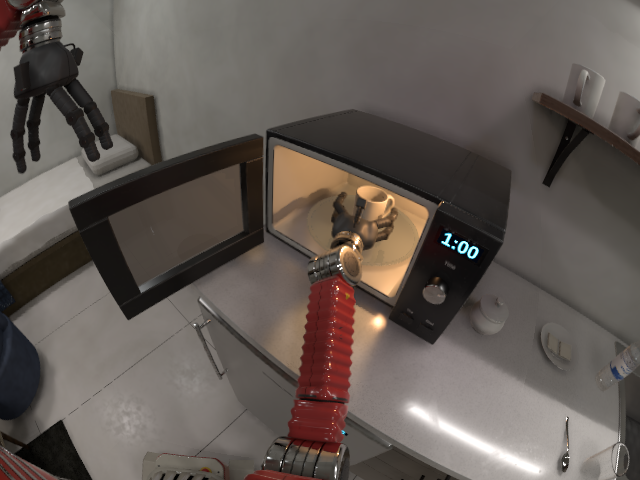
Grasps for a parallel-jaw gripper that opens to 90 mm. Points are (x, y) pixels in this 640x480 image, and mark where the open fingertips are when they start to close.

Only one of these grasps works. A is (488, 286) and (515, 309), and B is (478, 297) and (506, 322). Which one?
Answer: B

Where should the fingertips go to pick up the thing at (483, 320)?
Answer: [[478, 297], [507, 322]]

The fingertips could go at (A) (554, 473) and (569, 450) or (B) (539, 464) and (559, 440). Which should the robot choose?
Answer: A

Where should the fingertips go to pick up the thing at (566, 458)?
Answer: [[555, 477], [568, 448]]

